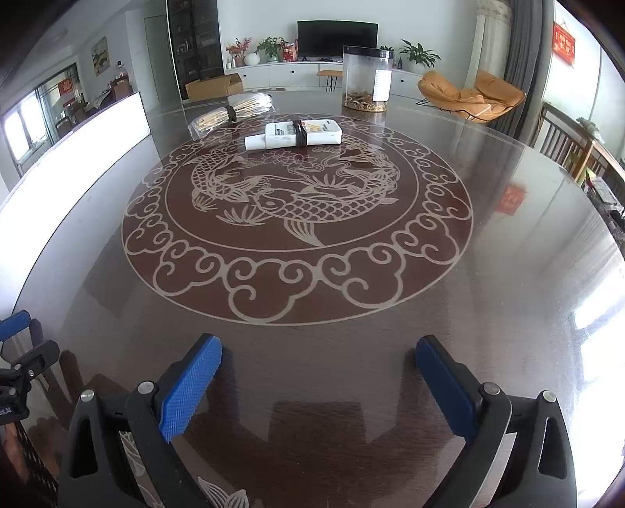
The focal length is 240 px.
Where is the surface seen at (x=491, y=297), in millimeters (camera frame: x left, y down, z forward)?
(-119, 20, 131)

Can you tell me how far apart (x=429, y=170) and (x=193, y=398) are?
0.892ft

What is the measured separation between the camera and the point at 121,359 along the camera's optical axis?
106 mm

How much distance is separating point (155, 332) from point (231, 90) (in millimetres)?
2986

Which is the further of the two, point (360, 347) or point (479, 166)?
point (479, 166)

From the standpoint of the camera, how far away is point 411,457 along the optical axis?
0.266 ft

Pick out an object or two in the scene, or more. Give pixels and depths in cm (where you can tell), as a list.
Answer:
- dark table (312, 304): 13.2 cm
- black band (231, 111)
- black lid (368, 51)

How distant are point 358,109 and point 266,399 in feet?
1.384

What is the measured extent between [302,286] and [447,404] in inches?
3.86

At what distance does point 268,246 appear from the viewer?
157 millimetres

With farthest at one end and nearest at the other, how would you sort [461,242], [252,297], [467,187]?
[467,187] > [461,242] > [252,297]

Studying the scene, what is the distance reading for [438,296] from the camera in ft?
0.438

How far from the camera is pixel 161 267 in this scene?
14.8 centimetres

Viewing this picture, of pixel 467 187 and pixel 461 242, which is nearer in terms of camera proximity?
pixel 461 242

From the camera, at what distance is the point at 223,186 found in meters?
0.201

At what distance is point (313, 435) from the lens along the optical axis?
0.091m

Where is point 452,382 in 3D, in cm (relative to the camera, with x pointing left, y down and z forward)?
(-5.1, 4.2, 7.2)

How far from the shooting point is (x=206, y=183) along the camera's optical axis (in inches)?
8.17
